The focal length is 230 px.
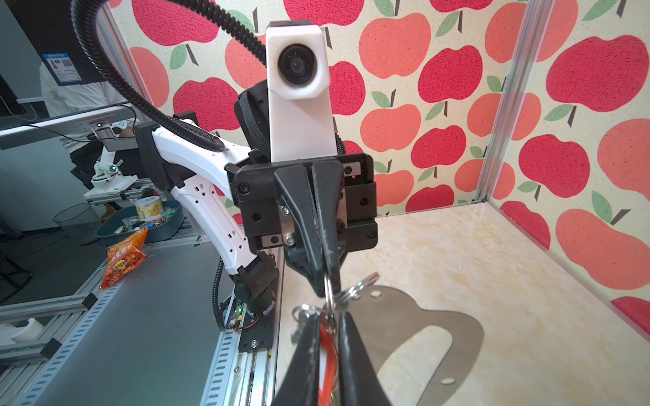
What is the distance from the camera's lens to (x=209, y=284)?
0.64 m

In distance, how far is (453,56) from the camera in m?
0.61

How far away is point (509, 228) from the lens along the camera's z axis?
692 millimetres

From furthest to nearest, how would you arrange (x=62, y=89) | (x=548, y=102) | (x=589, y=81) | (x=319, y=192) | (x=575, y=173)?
1. (x=62, y=89)
2. (x=548, y=102)
3. (x=575, y=173)
4. (x=589, y=81)
5. (x=319, y=192)

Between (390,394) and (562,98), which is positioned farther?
(562,98)

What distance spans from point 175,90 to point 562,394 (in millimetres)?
999

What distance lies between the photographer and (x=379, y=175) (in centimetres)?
78.3

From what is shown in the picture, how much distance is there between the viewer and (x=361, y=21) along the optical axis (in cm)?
55.4

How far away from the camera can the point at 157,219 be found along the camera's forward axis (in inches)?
32.55

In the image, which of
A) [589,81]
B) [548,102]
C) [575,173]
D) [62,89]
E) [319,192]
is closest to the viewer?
[319,192]

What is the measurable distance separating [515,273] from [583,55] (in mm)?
490

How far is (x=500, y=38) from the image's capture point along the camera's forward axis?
601 millimetres

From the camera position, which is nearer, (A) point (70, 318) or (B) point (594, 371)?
(B) point (594, 371)

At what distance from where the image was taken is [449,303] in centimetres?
53.3

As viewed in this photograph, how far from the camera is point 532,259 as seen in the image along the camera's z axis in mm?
598

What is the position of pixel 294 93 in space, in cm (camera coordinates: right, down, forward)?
(-1.9, -6.4, 14.1)

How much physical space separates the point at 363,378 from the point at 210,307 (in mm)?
636

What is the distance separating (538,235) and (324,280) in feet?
2.77

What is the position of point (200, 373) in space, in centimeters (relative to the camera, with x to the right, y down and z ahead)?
(-24.6, 31.6, 47.6)

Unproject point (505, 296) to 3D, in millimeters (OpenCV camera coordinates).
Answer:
(413, 199, 529)

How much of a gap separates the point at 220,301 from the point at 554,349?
72.0cm

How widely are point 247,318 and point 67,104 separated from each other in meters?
0.78

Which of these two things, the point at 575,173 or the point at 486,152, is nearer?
the point at 575,173
